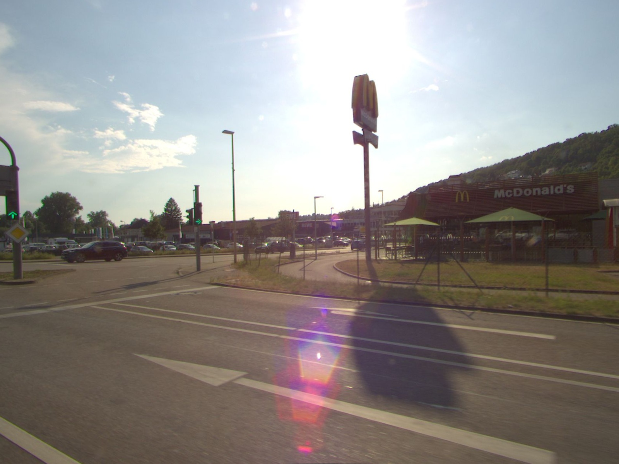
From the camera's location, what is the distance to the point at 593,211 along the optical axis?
26.4 meters

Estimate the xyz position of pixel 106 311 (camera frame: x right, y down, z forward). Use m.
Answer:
(-4.48, 1.69, 8.59)

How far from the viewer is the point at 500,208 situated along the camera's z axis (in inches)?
1177

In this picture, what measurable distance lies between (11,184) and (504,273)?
2306cm

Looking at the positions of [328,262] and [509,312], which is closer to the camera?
[509,312]

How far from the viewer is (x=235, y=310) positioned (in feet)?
27.7

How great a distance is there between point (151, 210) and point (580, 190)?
43.5 meters

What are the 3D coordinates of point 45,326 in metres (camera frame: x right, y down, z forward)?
(-4.78, 1.65, 7.07)

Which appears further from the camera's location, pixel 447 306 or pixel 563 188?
pixel 563 188

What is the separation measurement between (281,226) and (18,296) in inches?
2188

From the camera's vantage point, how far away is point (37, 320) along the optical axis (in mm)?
7617

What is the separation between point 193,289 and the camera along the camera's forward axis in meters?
12.1

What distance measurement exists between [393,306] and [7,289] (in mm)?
12308

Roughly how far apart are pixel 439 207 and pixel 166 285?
2602 cm

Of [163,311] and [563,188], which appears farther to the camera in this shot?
[563,188]

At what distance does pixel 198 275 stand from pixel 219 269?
101 inches

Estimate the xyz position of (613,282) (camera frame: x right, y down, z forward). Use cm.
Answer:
(1063, 168, 1280)

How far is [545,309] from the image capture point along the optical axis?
24.6 feet

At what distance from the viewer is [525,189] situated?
98.2 feet

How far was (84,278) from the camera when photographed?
16.5 meters

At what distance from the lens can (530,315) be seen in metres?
7.35

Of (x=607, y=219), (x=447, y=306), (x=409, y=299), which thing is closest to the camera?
(x=447, y=306)

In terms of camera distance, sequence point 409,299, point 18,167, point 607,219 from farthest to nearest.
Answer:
point 607,219, point 18,167, point 409,299
